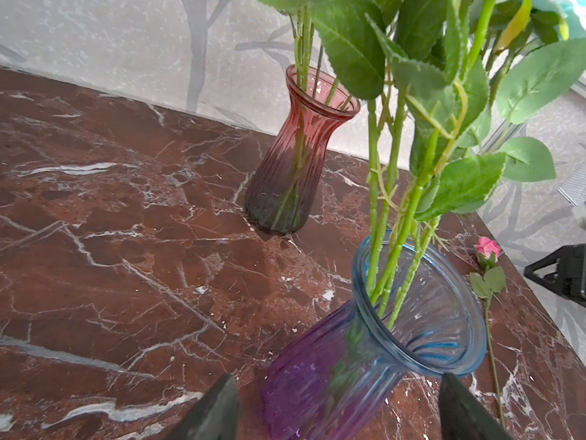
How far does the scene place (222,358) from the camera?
0.35 meters

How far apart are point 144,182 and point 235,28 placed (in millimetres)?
307

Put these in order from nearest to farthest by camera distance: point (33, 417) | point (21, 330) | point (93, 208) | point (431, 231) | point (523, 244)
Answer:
1. point (431, 231)
2. point (33, 417)
3. point (21, 330)
4. point (93, 208)
5. point (523, 244)

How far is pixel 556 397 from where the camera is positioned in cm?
46.1

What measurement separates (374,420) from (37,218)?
442mm

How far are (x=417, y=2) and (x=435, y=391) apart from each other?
43.9 centimetres

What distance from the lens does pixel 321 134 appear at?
378 millimetres

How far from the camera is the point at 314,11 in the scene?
12.0 cm

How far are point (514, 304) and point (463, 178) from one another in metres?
0.63

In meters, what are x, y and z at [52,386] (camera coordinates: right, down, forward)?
(-0.201, 0.132, 0.292)

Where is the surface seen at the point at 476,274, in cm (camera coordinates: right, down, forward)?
(39.6, 11.0, 59.9)

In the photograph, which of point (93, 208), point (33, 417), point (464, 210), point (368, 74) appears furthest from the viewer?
point (93, 208)

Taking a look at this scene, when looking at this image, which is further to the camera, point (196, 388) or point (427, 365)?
point (196, 388)

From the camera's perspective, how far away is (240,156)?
587 millimetres

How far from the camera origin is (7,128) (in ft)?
1.49

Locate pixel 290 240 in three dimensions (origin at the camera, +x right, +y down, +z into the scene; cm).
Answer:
(0.0, 3.1, 49.2)

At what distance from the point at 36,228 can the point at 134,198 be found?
10.2 cm

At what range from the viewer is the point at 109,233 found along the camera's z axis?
40.1cm

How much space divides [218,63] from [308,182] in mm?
325

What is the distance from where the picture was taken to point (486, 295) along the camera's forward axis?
0.57 metres

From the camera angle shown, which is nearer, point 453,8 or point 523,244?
point 453,8

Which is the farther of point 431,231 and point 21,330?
point 21,330

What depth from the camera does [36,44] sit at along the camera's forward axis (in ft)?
1.79
